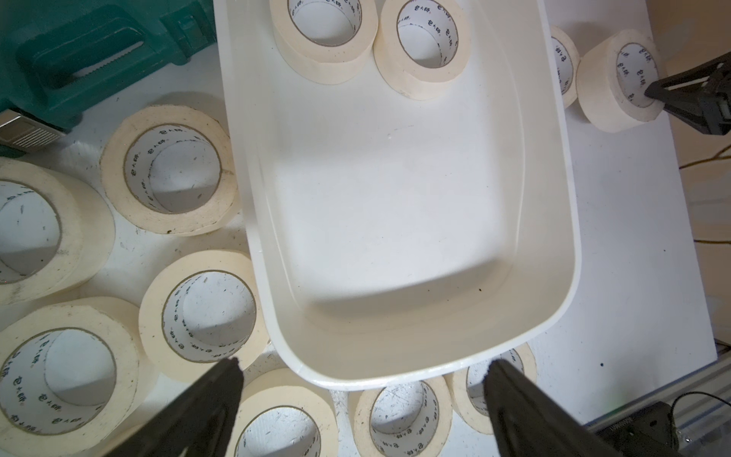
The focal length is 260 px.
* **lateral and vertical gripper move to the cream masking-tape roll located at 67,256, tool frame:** 9.9 inches left, 1.2 inches down
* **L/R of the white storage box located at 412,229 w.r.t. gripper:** right
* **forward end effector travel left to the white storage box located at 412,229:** 8.8 inches
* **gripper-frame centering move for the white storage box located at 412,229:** 2.4 inches right, 2.3 inches down
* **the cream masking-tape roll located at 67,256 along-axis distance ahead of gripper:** 4.7 inches
